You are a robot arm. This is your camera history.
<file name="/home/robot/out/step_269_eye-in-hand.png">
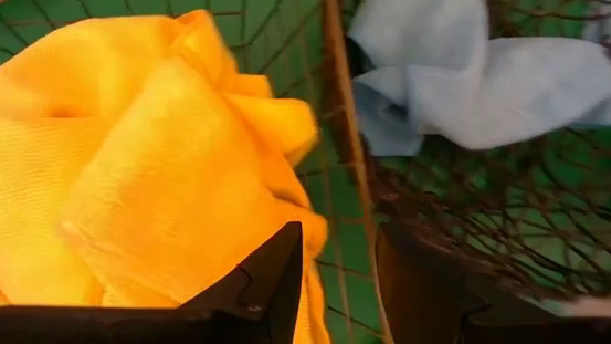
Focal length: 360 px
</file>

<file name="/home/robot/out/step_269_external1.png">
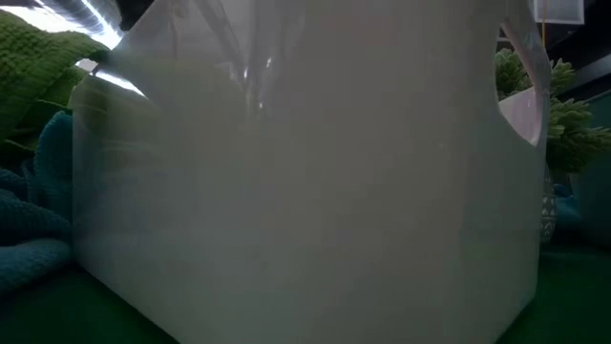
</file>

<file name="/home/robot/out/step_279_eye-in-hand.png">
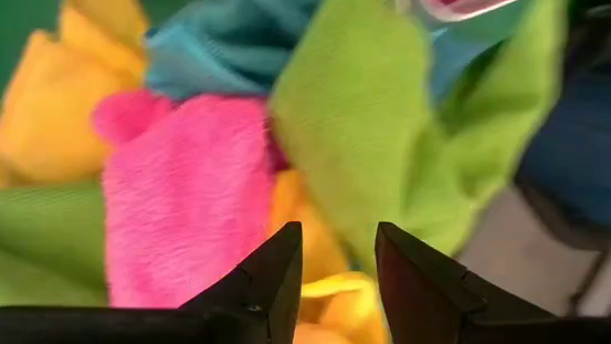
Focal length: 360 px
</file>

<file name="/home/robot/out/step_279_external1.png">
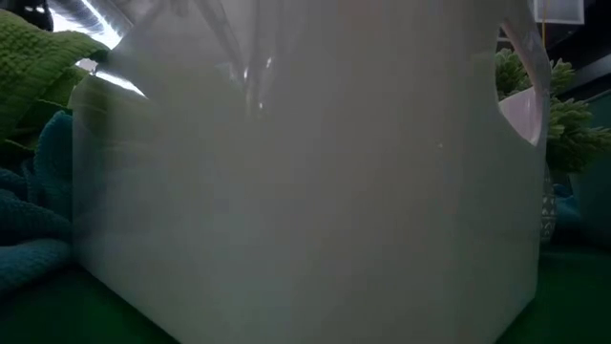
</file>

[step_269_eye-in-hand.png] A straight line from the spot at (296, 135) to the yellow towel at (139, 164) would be 8 cm long.
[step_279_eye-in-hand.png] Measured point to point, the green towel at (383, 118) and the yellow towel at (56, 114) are 18 cm apart.
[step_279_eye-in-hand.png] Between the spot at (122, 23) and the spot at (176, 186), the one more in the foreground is the spot at (176, 186).
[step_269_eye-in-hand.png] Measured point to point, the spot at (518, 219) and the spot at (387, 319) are 28 cm apart.
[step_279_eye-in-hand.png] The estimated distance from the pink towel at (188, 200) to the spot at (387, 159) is 10 cm.
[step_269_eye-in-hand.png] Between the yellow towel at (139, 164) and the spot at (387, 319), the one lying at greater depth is the yellow towel at (139, 164).
